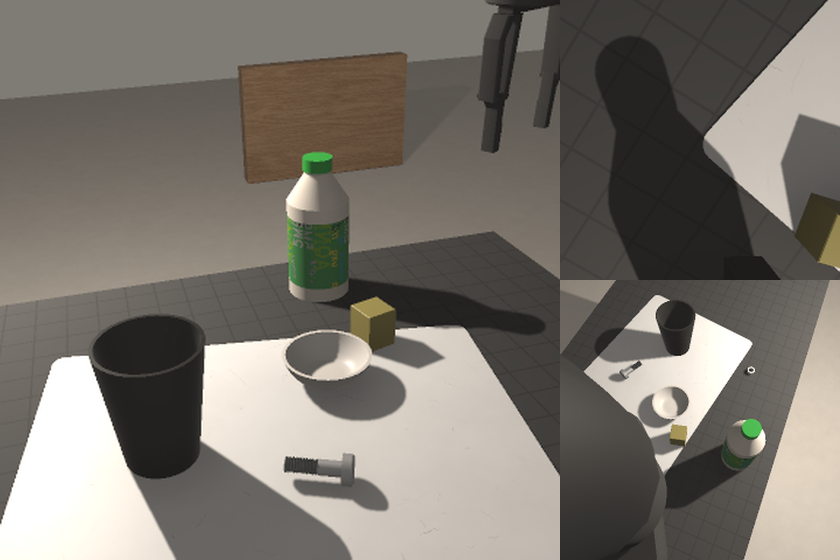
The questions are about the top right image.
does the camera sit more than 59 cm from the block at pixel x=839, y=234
nope
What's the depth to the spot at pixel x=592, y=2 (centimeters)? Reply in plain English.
The estimated depth of the spot at pixel x=592, y=2 from the camera is 28.3 cm.
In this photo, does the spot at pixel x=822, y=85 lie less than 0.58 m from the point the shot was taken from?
yep
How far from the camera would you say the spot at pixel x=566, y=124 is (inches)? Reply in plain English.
In this image, the depth of the spot at pixel x=566, y=124 is roughly 11.6 in.
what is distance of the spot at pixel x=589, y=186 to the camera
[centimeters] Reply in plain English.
Looking through the camera, the spot at pixel x=589, y=186 is about 30.5 cm away.
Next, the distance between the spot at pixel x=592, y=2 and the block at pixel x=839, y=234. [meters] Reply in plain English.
The straight-line distance between the spot at pixel x=592, y=2 and the block at pixel x=839, y=234 is 0.189 m.
